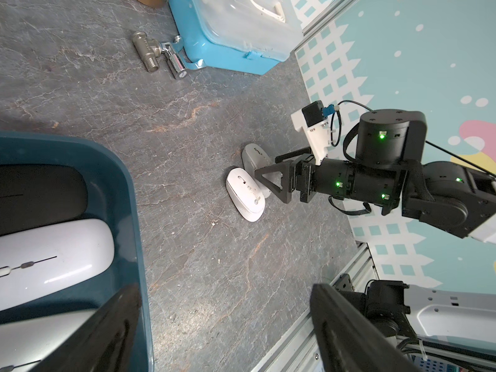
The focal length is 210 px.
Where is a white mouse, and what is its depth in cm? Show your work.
Location: (23, 265)
Opposite edges: (24, 231), (44, 295)
Apparent span = √((44 - 24)² + (295 - 231)²) = 67 px
Actual span ≈ 5.7 cm
Distance from the camera = focal length · actual span / apparent span = 210 · 5.7 / 67 = 17.9 cm
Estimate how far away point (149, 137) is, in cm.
31.3
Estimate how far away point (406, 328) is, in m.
0.371
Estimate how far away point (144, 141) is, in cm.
30.7
